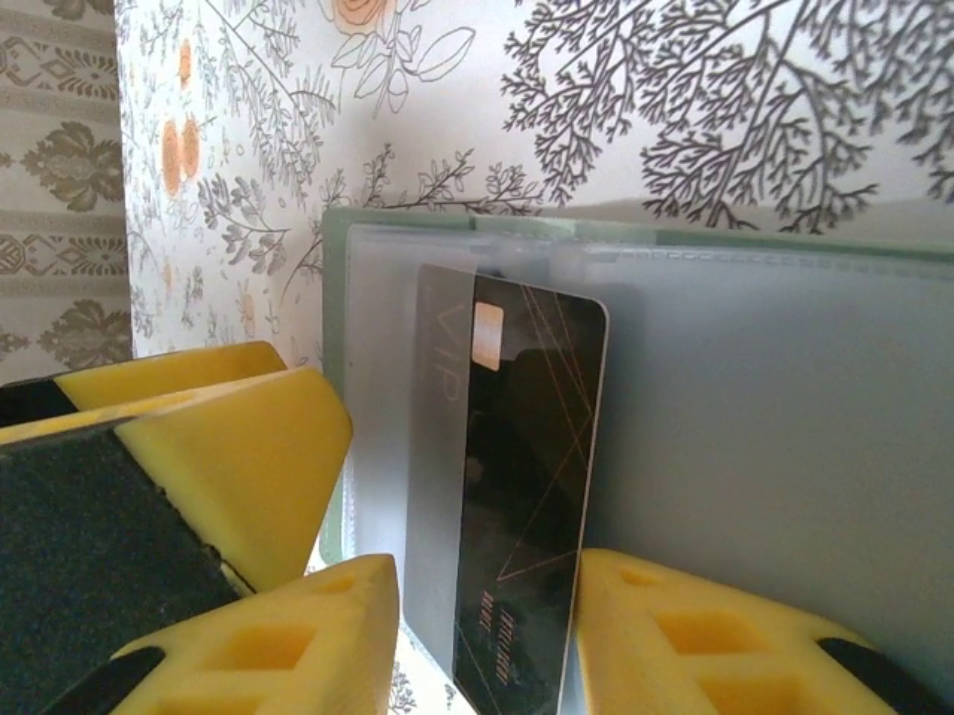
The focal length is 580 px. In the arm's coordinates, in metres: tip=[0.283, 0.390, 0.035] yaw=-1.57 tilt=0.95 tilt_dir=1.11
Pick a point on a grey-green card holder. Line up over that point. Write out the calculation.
Grey-green card holder: at (746, 449)
Where the gripper would land: (525, 565)
Error right in the image ≈ 0.035 m
Error up in the image ≈ 0.025 m
Image right, in the arm's axes = (cos(yaw), sin(yaw)) = (cos(-1.57), sin(-1.57)) = (0.001, -1.000)
Image up, in the arm's axes = (-sin(yaw), cos(yaw)) = (1.000, 0.001)
Move = error right · image right + error up · image up = 0.035 · (0.001, -1.000) + 0.025 · (1.000, 0.001) = (0.025, -0.035) m
Target = tip + move = (0.283, 0.390) + (0.025, -0.035) = (0.308, 0.355) m
Distance to move = √(0.025² + (-0.035)²) = 0.043 m
Lined up before moving (within 0.02 m)? 0.043 ≥ 0.02, so no
